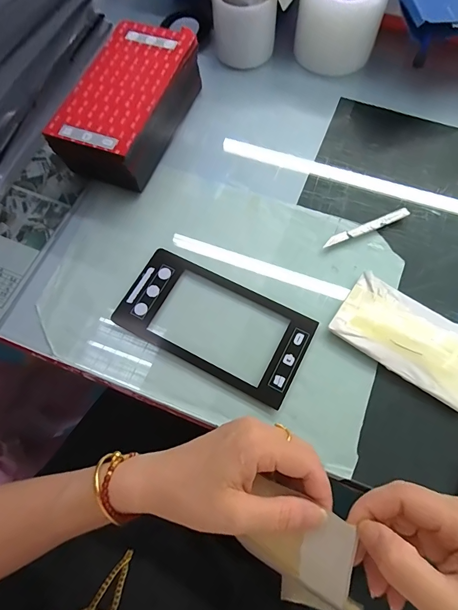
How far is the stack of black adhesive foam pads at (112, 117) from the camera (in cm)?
44.3
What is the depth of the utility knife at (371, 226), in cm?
41.3
